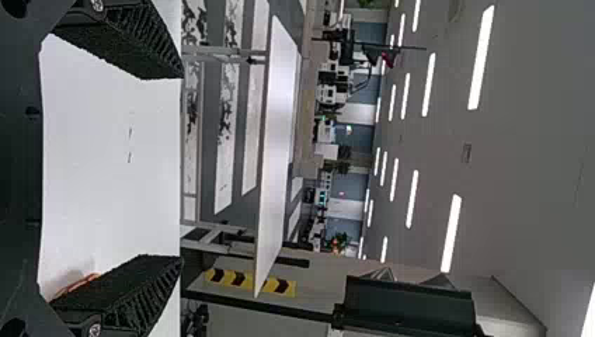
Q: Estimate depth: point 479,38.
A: 4.04m
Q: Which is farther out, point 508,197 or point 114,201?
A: Point 508,197
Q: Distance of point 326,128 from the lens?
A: 9.71m
